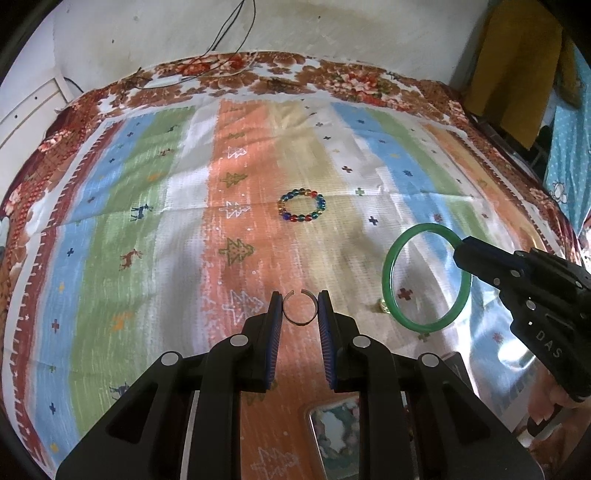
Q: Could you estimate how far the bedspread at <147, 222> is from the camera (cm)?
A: 25.9
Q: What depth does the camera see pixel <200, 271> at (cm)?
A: 23.3
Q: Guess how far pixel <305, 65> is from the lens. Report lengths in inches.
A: 26.5
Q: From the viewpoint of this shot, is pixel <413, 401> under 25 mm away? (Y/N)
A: N.
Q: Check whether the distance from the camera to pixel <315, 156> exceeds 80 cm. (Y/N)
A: N.
